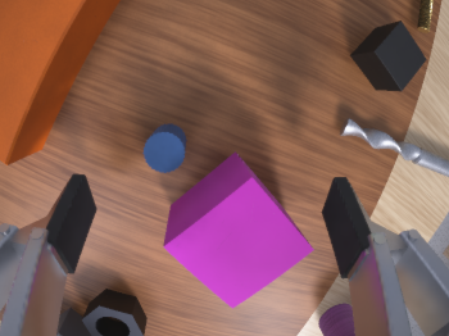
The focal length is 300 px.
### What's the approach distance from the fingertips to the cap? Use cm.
0.8 centimetres

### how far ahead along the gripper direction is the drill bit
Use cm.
3.0 centimetres

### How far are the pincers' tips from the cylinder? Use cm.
12.6 centimetres

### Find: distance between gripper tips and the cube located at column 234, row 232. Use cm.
1.9 centimetres

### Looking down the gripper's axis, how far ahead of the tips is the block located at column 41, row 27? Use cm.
1.7 centimetres

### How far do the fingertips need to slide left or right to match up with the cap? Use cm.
left: 1.7 centimetres

